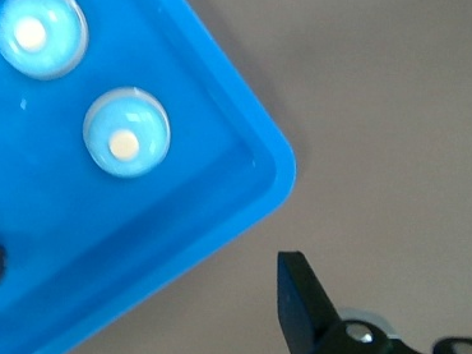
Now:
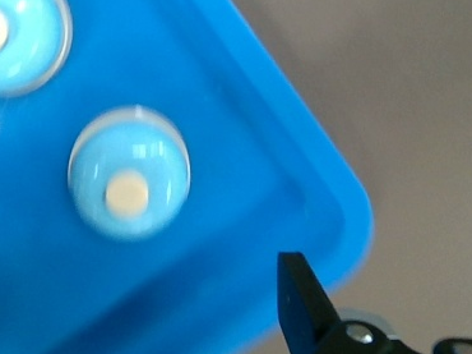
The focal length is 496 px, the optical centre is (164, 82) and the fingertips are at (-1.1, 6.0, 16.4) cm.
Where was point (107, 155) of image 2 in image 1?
[110, 120]
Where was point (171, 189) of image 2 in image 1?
[155, 144]
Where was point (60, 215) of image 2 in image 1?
[78, 163]
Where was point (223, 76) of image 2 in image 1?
[192, 66]
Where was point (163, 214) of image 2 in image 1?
[150, 159]
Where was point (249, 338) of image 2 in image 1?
[210, 252]
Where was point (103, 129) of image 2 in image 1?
[108, 102]
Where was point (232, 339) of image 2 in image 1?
[198, 251]
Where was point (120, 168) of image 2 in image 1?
[118, 129]
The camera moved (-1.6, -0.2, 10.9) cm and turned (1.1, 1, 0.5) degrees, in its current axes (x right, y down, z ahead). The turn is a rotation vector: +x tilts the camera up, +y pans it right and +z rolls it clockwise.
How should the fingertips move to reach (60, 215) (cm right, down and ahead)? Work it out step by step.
Match in image 1: (78, 163)
Lens distortion: small
Without the rotation = (78, 163) rotated by (-1.1, -1, -0.5) degrees = (70, 174)
Parallax in y = 174 − 215 = -41 px
Pixels from centre = 174 − 82 = 92 px
Depth = (focal length × move down − pixels from centre × move ahead) ÷ parallax = (496 × (-0.2) − 92 × 10.9) ÷ (-41) = (-99.2 − 1002.8) ÷ (-41) = -1102 ÷ (-41) = 26.9 cm
Right of the camera = (x − centre x) × depth ÷ focal length = (60 − 164) × 26.9 ÷ 496 = -5.6 cm
Down from the camera = (y − centre y) × depth ÷ focal length = (215 − 82) × 26.9 ÷ 496 = 7.2 cm
Offset = (right, down, depth) − fingertips = (-5.6, 7.2, 26.9) − (-1.1, 6.0, 16.4) = (-4.5, 1.2, 10.5) cm
Between the fingers? no
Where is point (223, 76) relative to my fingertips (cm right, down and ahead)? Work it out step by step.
Match in image 1: (192, 66)
Lens distortion: small
Without the rotation = (192, 66) rotated by (-1.1, -1, -0.5) degrees = (183, 75)
Parallax in x = 183 − 223 = -40 px
Pixels from centre = 183 − 164 = 19 px
Depth = (focal length × move right − pixels from centre × move ahead) ÷ parallax = (496 × (-1.6) − 19 × 10.9) ÷ (-40) = (-793.6 − 207.1) ÷ (-40) = -1000.7 ÷ (-40) = 25.0 cm
Right of the camera = (x − centre x) × depth ÷ focal length = (223 − 164) × 25.0 ÷ 496 = 3.0 cm
Down from the camera = (y − centre y) × depth ÷ focal length = (76 − 82) × 25.0 ÷ 496 = -0.3 cm
Offset = (right, down, depth) − fingertips = (3.0, -0.3, 25.0) − (-1.1, 6.0, 16.4) = (4.1, -6.3, 8.6) cm
Between the fingers? no
